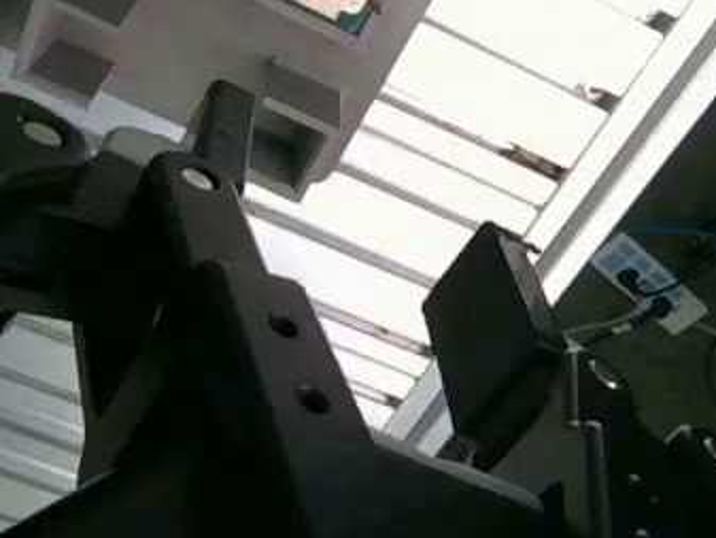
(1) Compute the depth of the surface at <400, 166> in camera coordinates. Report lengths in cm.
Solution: Depth: 39 centimeters.
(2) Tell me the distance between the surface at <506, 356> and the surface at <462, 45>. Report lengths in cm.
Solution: roughly 25 centimeters
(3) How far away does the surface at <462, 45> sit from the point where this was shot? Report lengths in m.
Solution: The camera is 0.36 meters from the surface at <462, 45>.
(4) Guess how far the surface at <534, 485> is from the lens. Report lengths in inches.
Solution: Approximately 4 inches.
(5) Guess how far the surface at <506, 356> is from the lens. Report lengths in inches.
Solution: The surface at <506, 356> sits about 5 inches away.
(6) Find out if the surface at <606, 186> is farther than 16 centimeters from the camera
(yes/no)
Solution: Yes.
